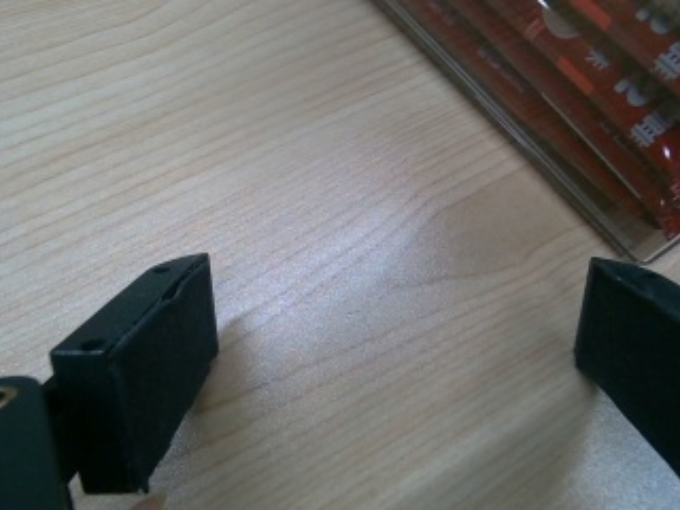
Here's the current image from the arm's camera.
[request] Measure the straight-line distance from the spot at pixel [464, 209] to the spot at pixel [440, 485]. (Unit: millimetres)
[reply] Around 62 mm.
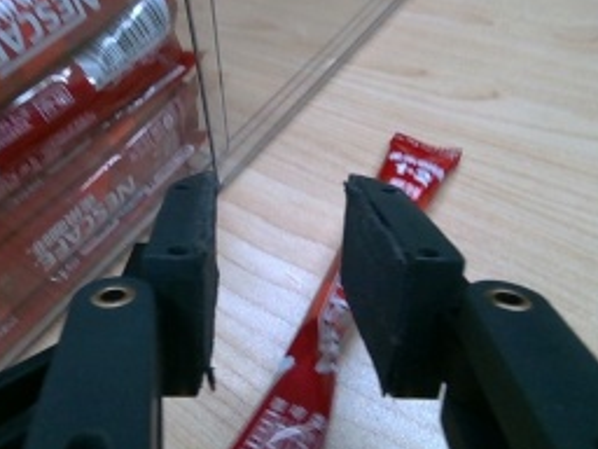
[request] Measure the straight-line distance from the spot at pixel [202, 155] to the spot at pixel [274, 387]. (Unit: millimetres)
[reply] Around 91 mm.
